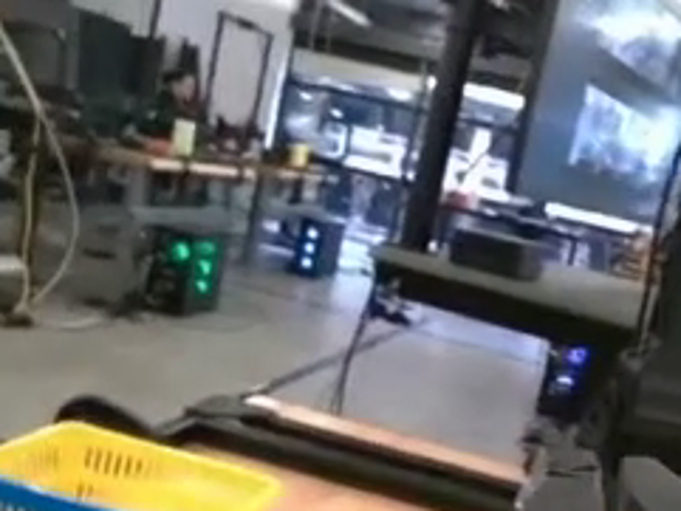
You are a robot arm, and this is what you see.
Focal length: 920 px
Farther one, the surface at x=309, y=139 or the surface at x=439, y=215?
the surface at x=309, y=139
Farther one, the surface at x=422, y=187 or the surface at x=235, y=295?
the surface at x=235, y=295
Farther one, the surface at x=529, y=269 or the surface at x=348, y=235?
the surface at x=348, y=235
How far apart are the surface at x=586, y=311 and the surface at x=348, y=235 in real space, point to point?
Looks like 4.72 m.
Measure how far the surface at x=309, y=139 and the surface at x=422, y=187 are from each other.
They're about 4.46 m apart.
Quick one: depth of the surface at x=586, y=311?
Roughly 1.18 m.
